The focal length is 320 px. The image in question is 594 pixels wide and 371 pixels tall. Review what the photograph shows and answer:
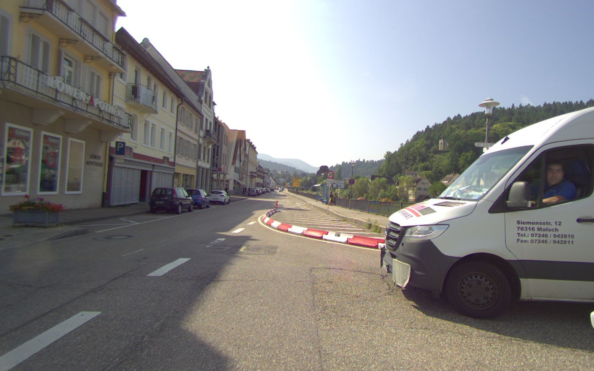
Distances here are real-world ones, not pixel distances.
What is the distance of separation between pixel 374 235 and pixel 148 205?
43.5 ft

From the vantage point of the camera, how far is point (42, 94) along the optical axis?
11249mm

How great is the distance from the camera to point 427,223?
3.95 m

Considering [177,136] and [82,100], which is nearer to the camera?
[82,100]

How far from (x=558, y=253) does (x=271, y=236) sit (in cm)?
772

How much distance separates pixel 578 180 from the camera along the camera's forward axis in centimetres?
392

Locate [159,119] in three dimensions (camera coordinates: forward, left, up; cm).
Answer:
(2558, 1104, 509)

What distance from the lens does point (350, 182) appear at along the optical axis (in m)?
29.3

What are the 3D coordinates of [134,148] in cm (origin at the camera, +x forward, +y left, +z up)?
(2152, 1097, 241)

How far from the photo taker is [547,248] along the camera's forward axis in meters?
3.61

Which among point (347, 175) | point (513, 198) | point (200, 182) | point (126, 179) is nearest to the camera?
point (513, 198)

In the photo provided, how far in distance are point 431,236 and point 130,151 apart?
21132mm

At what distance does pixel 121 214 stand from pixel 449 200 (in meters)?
15.8

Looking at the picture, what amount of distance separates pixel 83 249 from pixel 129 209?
11.5m

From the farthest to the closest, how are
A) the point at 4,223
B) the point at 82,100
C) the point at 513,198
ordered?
the point at 82,100, the point at 4,223, the point at 513,198

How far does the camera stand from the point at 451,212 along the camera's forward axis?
3.89 meters

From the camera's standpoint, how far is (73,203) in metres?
15.5

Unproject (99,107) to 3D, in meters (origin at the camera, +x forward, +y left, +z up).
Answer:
(14.32, 8.86, 3.36)

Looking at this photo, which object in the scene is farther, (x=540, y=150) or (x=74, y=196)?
(x=74, y=196)

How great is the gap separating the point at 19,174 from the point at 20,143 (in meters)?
1.16

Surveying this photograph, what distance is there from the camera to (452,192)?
4.98m

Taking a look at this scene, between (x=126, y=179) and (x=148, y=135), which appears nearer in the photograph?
(x=126, y=179)

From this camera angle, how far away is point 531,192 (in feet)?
11.4
